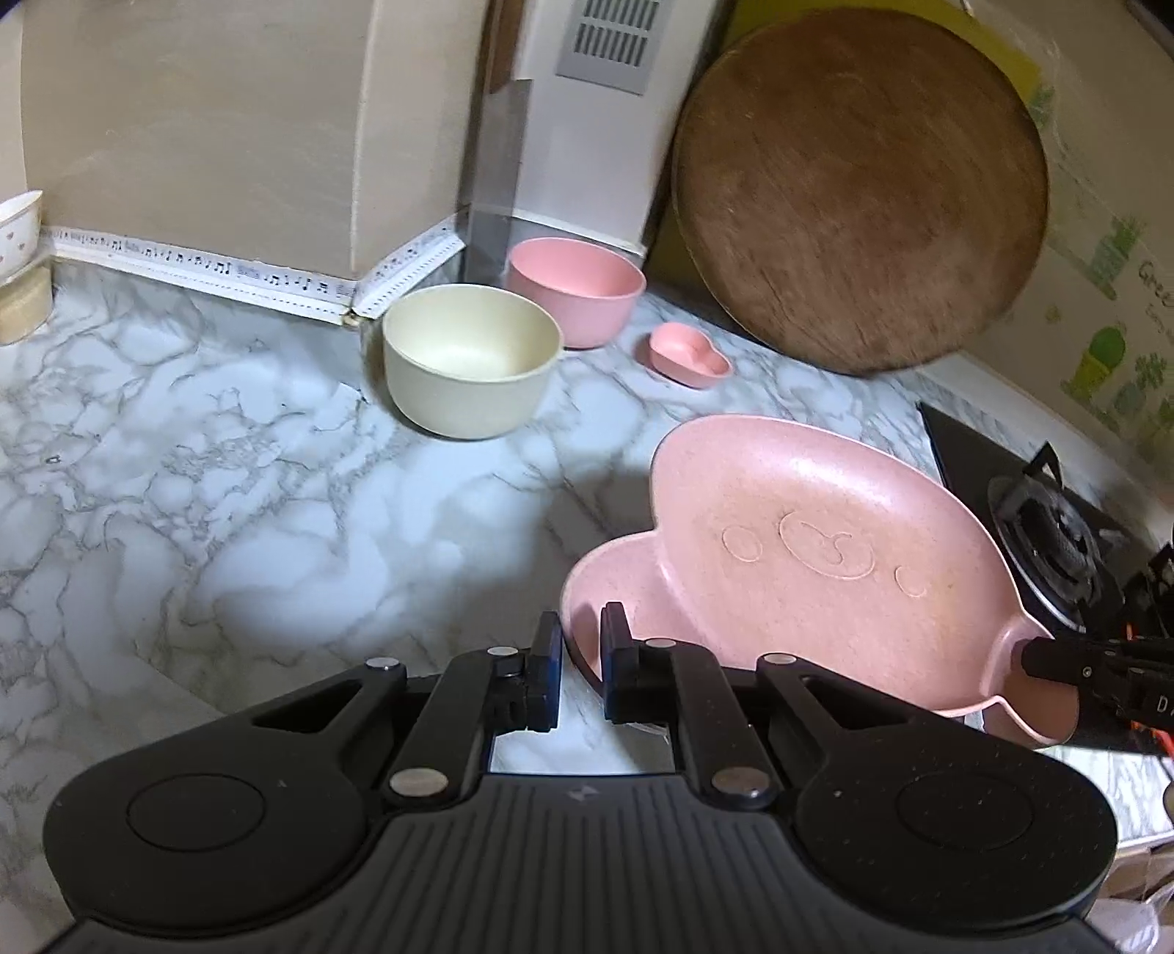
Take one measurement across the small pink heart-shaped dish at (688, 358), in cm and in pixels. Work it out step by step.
Actual size ≈ 7.4 cm
Edge pixels: (647, 336), (727, 376)
Size in the image = √((727 − 647)² + (376 − 336)²) = 89 px
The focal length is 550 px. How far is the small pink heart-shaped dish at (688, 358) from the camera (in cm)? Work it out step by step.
Distance from the camera = focal length × actual size ÷ size in the image = 550 × 7.4 ÷ 89 = 45.7 cm
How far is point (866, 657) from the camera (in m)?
0.188
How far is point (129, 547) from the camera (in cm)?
22.1
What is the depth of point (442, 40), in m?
0.248
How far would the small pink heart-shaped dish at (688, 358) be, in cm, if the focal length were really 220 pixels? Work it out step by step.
Distance from the camera = focal length × actual size ÷ size in the image = 220 × 7.4 ÷ 89 = 18.3 cm
